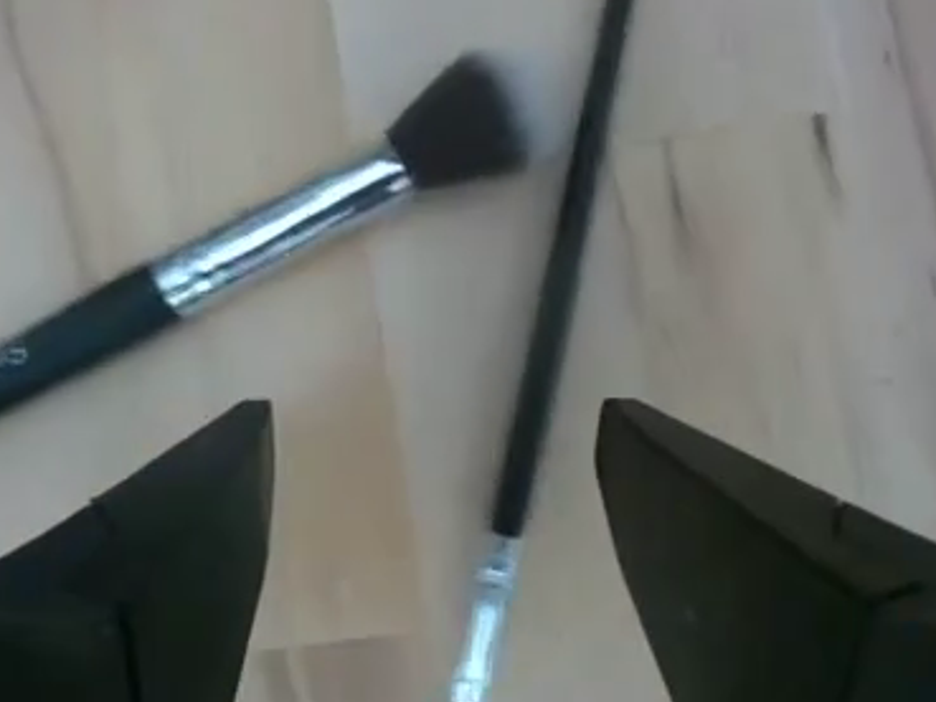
With the gripper at the image centre, which of its sides is more likely to bump the silver ferrule near x=194, y=274, left or right?
[a] left
[b] right
a
Project the centers of the thin dark brush near x=559, y=264 and the silver ferrule near x=194, y=274 onto the image's horizontal axis. Which end of the resulting interval, left or right, comes from the silver ferrule near x=194, y=274?
[a] right
[b] left
b
